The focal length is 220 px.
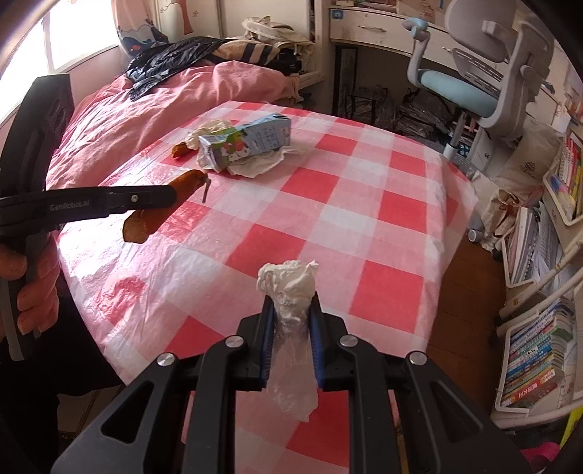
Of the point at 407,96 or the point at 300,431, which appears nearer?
the point at 300,431

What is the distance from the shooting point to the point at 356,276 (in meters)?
0.180

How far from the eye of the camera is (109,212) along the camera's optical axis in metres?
0.105

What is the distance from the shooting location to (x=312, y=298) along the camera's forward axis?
0.367ft

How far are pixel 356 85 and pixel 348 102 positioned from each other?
1.055 ft

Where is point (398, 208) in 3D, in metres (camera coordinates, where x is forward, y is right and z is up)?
(0.228, 0.120, 0.041)

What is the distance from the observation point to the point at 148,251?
0.661 feet

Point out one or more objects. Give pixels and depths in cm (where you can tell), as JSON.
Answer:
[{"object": "carton", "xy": [248, 140], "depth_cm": 26.3}, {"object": "pink quilt", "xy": [120, 120], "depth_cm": 35.8}, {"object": "tissue", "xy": [288, 288], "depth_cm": 10.8}, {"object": "peel", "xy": [153, 215], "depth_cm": 15.2}, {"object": "grey-and-blue chair", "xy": [485, 73]}]

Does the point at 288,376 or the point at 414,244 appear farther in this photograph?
the point at 414,244

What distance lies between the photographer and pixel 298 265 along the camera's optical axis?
4.53 inches

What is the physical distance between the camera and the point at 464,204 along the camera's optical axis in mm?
289

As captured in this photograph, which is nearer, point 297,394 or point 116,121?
point 297,394

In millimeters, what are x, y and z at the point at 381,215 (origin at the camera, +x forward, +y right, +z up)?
(222, 95, 31)

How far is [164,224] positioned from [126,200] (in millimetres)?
109

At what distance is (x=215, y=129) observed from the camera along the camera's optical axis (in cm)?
29.4

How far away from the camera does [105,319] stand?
0.494 ft

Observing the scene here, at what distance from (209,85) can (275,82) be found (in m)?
0.205

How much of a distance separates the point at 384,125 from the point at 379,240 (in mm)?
1283
